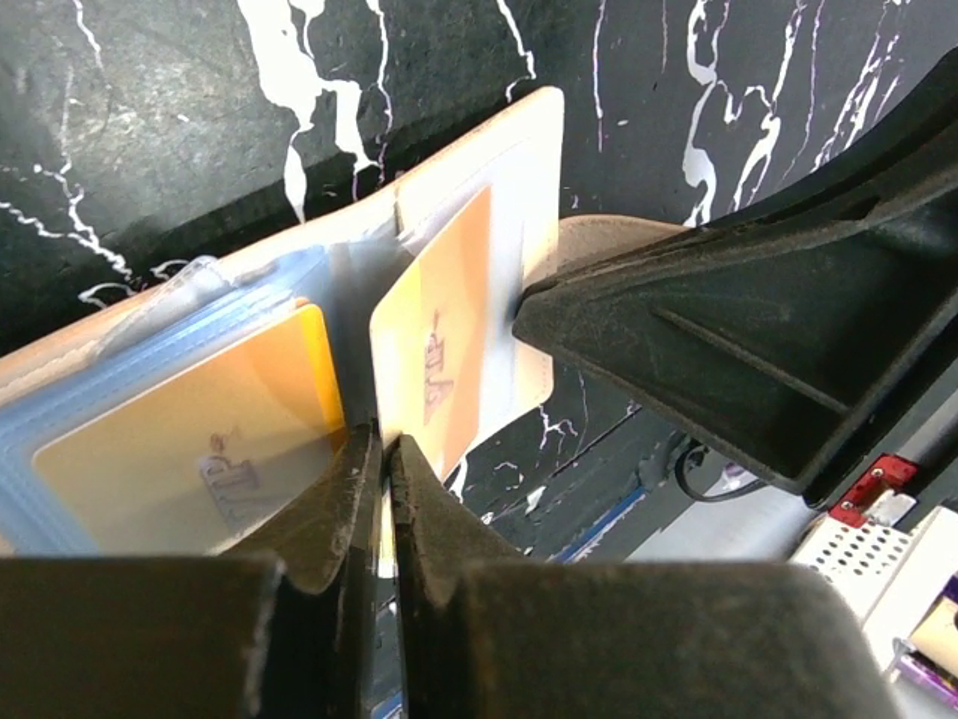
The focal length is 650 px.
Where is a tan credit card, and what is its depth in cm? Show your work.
Pixel: (178, 471)
Opposite edges: (82, 524), (336, 387)
Size in pixels = √((336 − 82)² + (524 − 387)²) = 289 px
Physical size ≈ 5.7 cm
Depth = focal length × physical size ÷ size in pixels = 650 × 5.7 ÷ 289 = 12.8 cm
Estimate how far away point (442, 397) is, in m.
0.170
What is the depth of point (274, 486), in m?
0.145
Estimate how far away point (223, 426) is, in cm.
13.0
